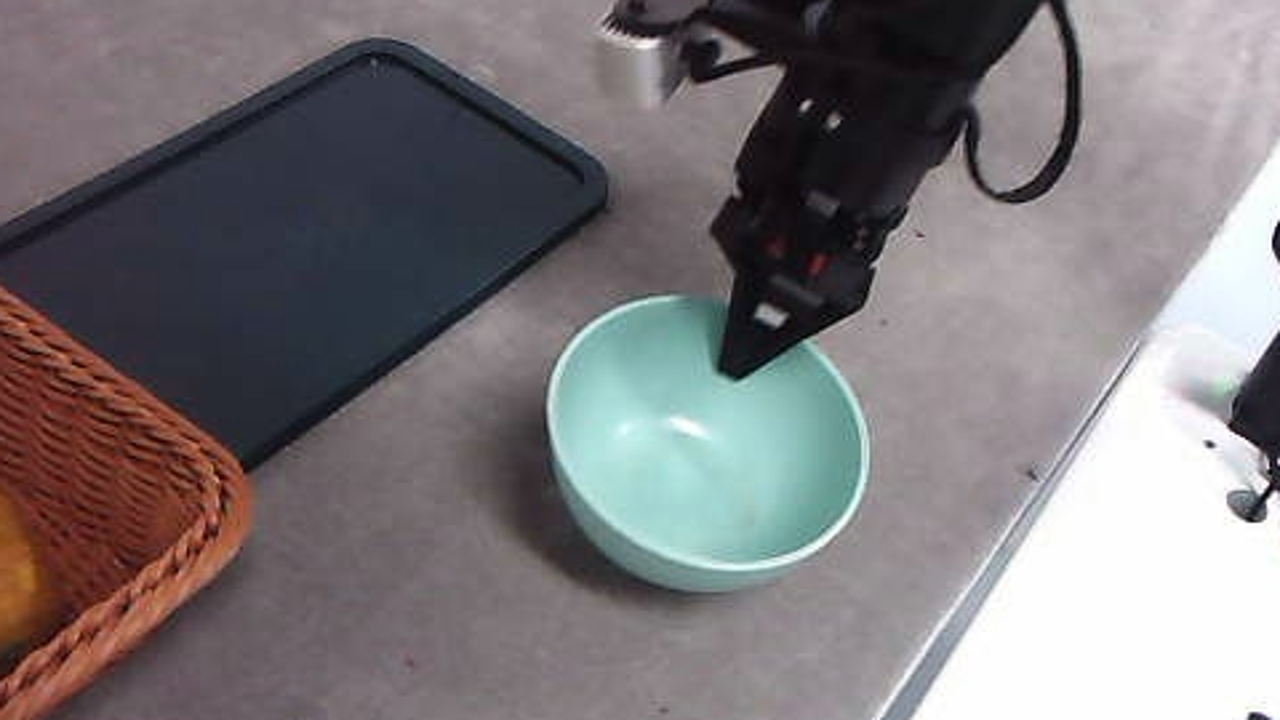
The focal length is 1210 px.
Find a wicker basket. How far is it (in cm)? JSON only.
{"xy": [137, 502], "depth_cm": 41.4}
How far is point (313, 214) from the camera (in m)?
0.555
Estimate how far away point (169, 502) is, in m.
0.402
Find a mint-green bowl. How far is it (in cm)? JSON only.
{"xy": [700, 476], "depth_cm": 50.5}
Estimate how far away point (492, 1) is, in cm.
69.0
